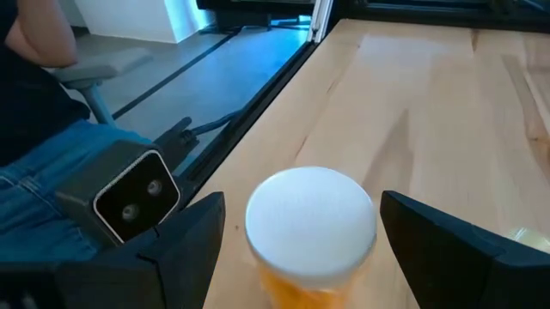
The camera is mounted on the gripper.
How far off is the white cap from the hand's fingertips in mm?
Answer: 16
